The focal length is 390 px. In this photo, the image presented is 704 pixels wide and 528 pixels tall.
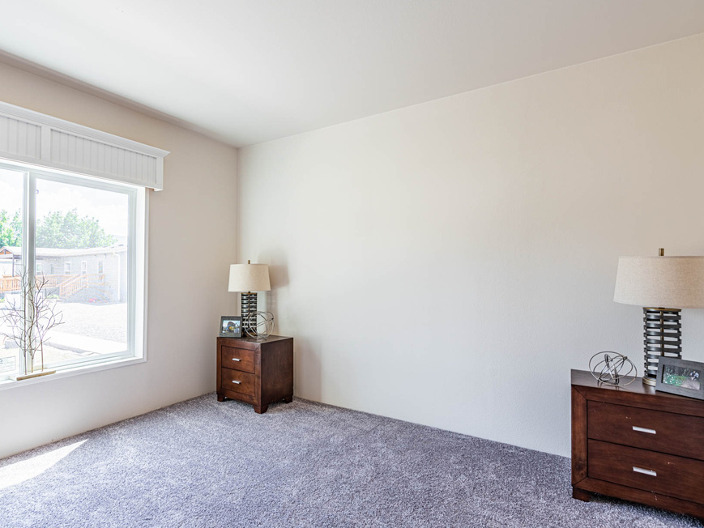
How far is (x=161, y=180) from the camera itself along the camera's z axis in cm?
344

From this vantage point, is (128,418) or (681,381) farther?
(128,418)

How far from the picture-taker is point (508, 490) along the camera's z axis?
7.48 feet

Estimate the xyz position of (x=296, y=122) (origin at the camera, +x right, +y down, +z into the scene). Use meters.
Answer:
(-0.52, -1.31, 3.61)

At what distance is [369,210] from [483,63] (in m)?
1.39

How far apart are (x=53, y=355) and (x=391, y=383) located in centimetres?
263

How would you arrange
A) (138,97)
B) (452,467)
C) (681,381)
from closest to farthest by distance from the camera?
1. (681,381)
2. (452,467)
3. (138,97)

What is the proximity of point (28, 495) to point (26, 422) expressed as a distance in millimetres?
706

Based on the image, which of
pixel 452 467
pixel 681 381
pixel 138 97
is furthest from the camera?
pixel 138 97

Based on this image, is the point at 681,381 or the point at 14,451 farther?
the point at 14,451

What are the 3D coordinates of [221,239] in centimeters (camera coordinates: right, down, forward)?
(-141, -27, 414)

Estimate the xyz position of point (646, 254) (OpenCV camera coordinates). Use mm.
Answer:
(1780, -57, 2496)

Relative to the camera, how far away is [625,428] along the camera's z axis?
2126 millimetres

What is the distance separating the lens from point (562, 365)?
2.70 m

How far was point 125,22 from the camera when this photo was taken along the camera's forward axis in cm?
211

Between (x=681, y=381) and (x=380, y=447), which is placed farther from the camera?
(x=380, y=447)

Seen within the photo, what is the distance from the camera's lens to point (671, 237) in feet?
8.05

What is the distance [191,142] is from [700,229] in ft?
13.1

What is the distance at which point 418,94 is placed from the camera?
310 cm

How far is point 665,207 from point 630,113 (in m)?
0.62

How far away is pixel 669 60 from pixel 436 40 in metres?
1.40

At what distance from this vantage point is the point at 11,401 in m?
2.52

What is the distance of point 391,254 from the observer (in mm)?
3366
